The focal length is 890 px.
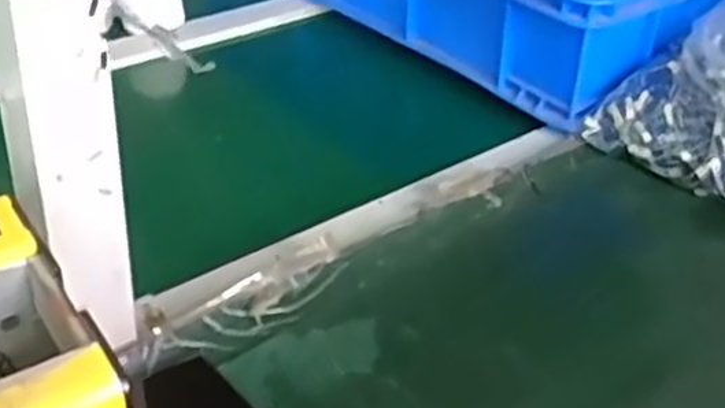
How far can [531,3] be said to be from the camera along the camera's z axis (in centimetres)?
66.7

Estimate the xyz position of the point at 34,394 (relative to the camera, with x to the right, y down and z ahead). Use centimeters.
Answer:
(-10.4, 6.1, 28.9)

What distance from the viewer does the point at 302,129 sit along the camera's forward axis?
3.273 feet

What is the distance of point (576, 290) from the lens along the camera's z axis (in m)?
0.57

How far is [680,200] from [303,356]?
1.011 ft

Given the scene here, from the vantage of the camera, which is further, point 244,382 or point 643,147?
point 643,147

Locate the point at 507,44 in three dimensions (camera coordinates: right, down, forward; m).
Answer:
(0.118, -0.130, 0.716)

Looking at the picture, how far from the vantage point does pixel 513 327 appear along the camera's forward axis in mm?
540

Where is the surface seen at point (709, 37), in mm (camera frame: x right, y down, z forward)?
(259, -124, 657)

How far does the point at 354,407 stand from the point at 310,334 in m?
0.06

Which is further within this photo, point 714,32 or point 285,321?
point 714,32

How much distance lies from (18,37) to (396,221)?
0.29 meters

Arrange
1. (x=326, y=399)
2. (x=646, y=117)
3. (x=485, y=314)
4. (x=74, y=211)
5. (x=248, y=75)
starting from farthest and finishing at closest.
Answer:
1. (x=248, y=75)
2. (x=646, y=117)
3. (x=485, y=314)
4. (x=326, y=399)
5. (x=74, y=211)

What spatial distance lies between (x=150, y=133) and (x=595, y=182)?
596 mm

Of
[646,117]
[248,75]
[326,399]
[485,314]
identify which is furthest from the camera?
[248,75]

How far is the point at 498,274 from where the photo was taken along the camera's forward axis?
1.872 feet

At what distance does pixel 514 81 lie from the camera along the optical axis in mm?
724

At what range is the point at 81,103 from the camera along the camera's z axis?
402 millimetres

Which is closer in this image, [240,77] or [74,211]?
[74,211]

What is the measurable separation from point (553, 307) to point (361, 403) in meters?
0.15

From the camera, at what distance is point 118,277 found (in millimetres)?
460

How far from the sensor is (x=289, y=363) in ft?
1.64

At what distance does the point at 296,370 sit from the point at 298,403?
2.4cm
